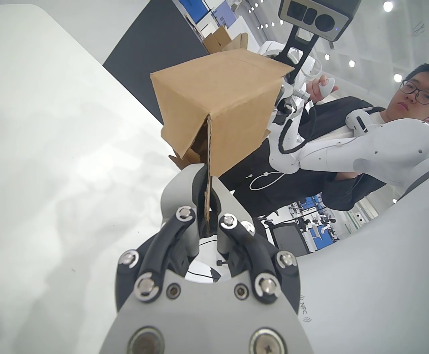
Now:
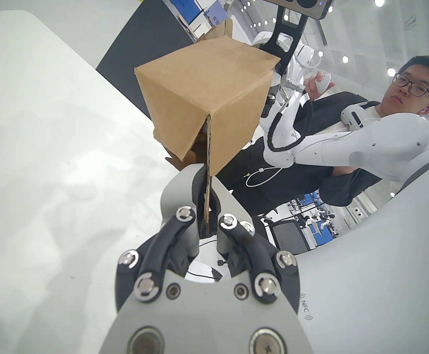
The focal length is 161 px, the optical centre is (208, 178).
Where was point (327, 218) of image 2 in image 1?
[328, 222]
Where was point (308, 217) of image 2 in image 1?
[309, 221]
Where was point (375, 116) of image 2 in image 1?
[380, 122]
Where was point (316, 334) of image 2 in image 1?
[313, 336]
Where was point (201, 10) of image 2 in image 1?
[209, 10]
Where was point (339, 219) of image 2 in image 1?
[339, 224]
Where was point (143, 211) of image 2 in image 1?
[146, 208]
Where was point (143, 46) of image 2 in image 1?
[150, 44]
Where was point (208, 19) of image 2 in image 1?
[216, 19]
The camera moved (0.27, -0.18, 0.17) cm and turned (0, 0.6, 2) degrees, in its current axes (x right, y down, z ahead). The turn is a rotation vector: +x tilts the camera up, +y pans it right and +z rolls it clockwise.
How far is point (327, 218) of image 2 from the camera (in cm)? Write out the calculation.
Same point in image 1: (328, 222)
Lens distortion: small
Without the rotation = (328, 222) rotated by (0, -0.6, -2) degrees = (327, 218)
Disparity in x = 327 - 327 = 0 px, too small to triangulate
Estimated depth ≈ 554.3 cm
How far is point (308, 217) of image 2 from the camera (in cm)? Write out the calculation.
Same point in image 1: (309, 221)
Lens distortion: small
Without the rotation = (309, 221) rotated by (0, -0.6, -2) degrees = (308, 217)
Disparity in x = 308 - 308 = 0 px, too small to triangulate
Estimated depth ≈ 572.5 cm
